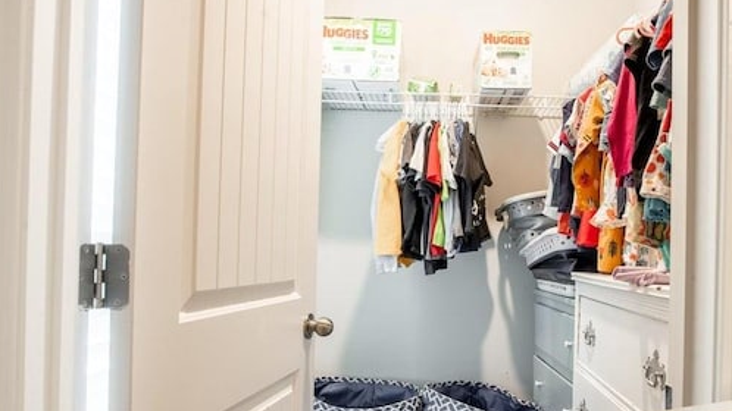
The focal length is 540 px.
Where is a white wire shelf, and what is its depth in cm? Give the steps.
Location: (446, 103)
Endpoints: (322, 100), (560, 106)
Size in pixels = sqrt((560 - 322)^2 + (106 - 100)^2) = 238 px
True size: about 90.5 cm
Depth = focal length * true size / size in pixels = 540 * 90.5 / 238 = 205.3 cm
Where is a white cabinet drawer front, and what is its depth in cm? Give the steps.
Location: (625, 354)
Endpoints: (582, 298), (665, 408)
Size in pixels = sqrt((665 - 582)^2 + (408 - 298)^2) = 138 px
True size: about 29.0 cm
Depth = focal length * true size / size in pixels = 540 * 29.0 / 138 = 113.5 cm
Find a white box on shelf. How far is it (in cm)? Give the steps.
Location: (362, 49)
Endpoints: (324, 44), (400, 53)
Size in pixels = sqrt((400 - 324)^2 + (53 - 44)^2) = 77 px
True size: about 26.2 cm
Depth = focal length * true size / size in pixels = 540 * 26.2 / 77 = 183.7 cm
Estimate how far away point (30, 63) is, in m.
0.691
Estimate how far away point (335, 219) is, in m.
2.181
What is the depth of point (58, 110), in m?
0.708
